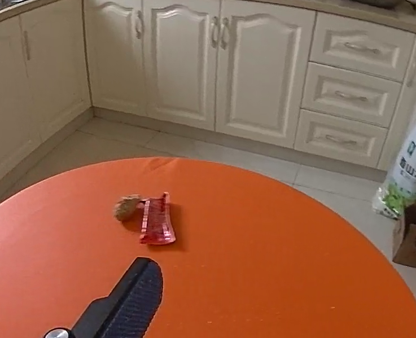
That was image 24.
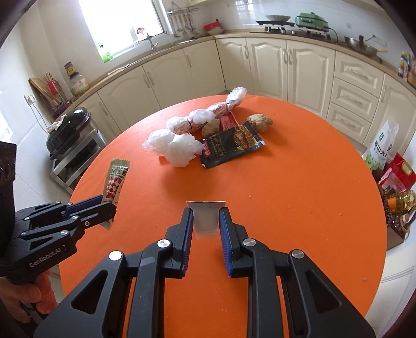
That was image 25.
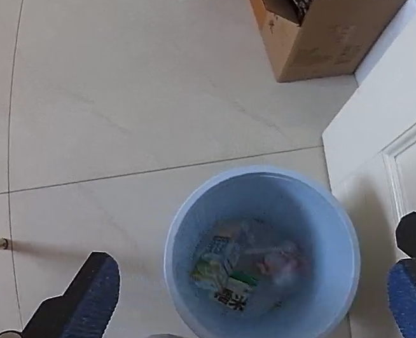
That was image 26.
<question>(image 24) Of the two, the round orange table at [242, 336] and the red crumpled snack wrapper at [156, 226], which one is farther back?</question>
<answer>The red crumpled snack wrapper.</answer>
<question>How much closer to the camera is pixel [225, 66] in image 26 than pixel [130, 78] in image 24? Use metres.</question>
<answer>0.98 meters.</answer>
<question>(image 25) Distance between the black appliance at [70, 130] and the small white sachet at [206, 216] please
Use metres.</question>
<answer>~0.70 meters.</answer>
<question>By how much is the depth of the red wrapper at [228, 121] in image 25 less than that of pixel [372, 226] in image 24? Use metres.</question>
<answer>1.01 meters.</answer>
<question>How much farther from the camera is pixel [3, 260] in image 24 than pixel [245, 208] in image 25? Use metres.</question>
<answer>0.18 meters.</answer>
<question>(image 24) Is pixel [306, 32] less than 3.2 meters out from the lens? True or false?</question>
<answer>True.</answer>
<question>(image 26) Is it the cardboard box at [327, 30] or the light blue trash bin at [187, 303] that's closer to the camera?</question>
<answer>The light blue trash bin.</answer>
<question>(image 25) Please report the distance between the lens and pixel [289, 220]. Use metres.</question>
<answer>~0.15 meters.</answer>
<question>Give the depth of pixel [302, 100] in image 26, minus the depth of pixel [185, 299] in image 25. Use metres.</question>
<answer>0.69 meters.</answer>
